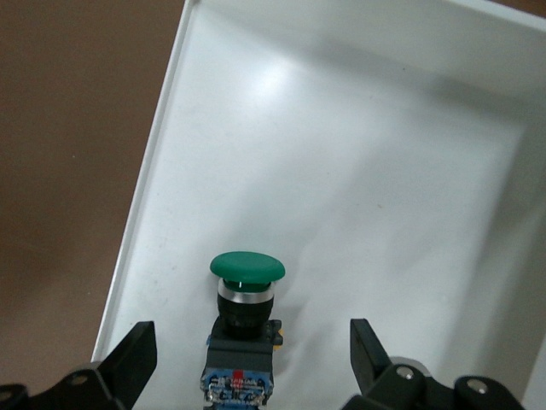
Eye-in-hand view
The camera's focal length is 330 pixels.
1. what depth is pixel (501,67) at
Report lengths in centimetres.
Around 17.7 centimetres
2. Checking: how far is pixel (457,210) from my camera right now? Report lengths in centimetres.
Around 19.9 centimetres
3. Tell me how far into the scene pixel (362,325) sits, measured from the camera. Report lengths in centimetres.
Around 14.0 centimetres
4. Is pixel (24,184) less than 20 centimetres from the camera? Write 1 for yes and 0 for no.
0
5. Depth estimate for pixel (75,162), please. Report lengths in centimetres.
Around 26.6 centimetres
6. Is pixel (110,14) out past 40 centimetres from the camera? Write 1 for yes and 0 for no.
0
